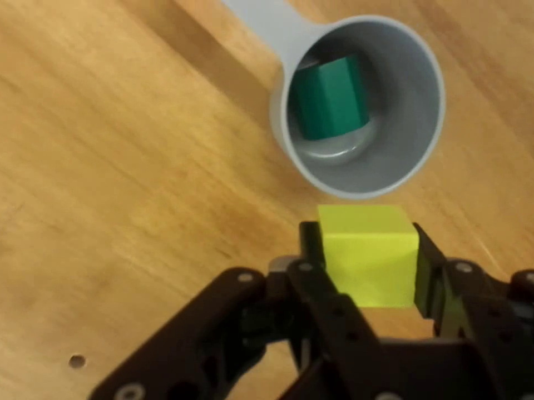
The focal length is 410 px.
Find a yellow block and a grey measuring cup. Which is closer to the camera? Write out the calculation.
Yellow block: at (370, 271), depth ≈ 14.7 cm
Grey measuring cup: at (420, 128), depth ≈ 22.4 cm
Comparison: 14.7 < 22.4
Answer: yellow block
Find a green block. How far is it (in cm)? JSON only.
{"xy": [331, 99], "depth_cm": 21.3}
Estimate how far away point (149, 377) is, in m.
0.082
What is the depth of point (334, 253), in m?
0.145
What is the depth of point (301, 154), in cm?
25.2
